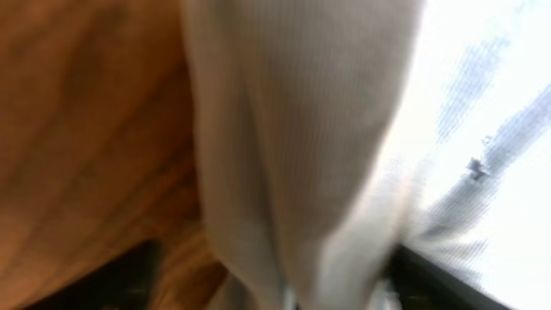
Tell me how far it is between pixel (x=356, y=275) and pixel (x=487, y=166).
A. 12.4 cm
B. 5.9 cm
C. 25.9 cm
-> B
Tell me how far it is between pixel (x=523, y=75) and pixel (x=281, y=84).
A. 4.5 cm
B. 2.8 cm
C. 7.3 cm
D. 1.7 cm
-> C
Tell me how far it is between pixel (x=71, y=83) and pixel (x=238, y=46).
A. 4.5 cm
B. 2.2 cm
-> A
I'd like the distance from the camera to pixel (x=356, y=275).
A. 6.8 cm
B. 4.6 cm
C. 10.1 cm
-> C
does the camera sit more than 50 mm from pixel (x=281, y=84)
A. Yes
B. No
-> A
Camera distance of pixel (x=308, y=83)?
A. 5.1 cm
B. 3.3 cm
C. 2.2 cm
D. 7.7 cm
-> D
